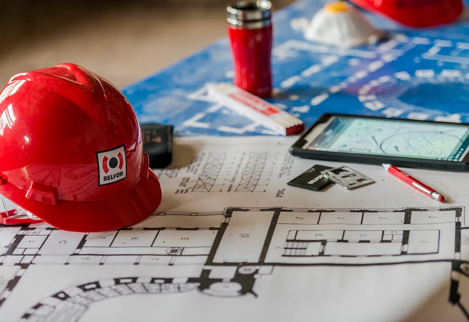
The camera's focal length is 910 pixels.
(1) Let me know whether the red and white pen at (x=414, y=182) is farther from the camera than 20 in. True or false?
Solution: true
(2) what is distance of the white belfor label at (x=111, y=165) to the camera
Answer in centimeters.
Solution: Close to 128 cm.
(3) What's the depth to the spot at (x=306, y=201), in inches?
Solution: The camera is 53 in from the spot at (x=306, y=201).
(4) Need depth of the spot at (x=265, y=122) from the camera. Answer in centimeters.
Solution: It's about 162 cm away.
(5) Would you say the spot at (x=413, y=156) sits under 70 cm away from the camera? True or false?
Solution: false
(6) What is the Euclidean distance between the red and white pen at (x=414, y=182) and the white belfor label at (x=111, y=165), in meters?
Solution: Around 0.44 m, point to point.
